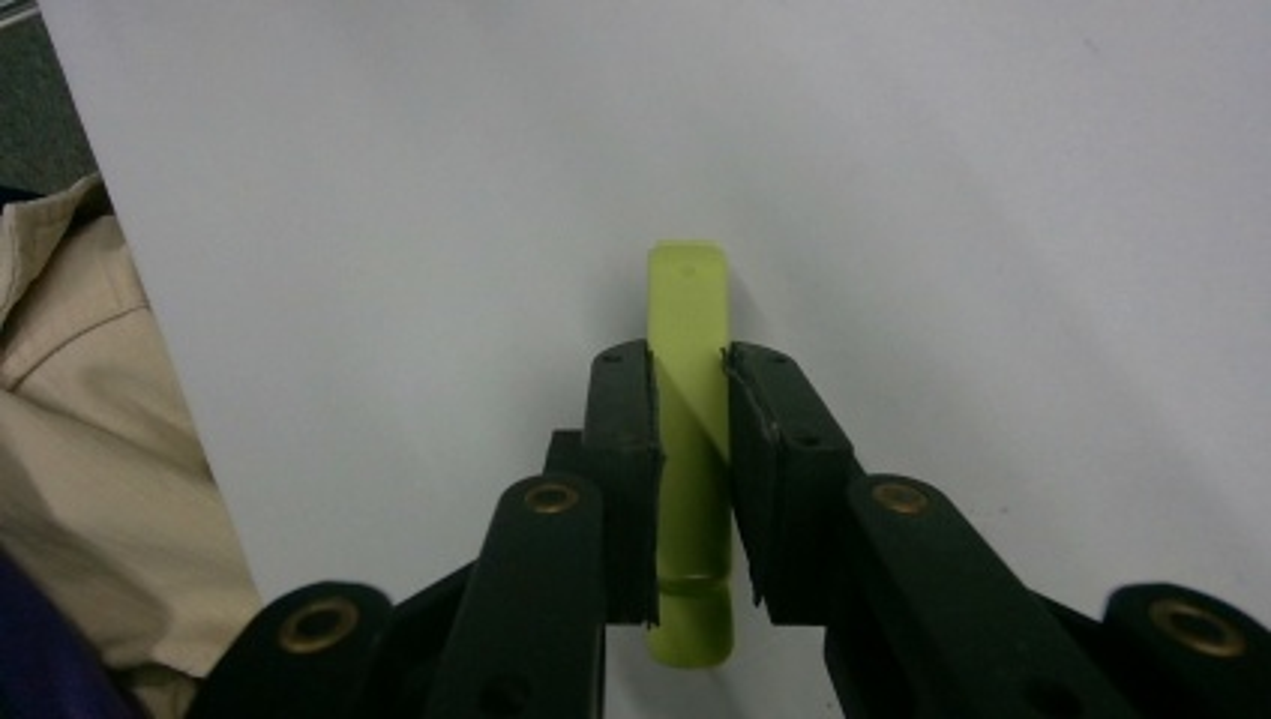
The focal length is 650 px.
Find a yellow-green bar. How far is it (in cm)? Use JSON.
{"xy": [684, 292], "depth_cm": 10.0}
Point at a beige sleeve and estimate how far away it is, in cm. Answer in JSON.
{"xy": [73, 420], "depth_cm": 17.1}
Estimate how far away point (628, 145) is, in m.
0.136
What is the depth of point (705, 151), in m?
0.135
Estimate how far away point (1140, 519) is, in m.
0.115
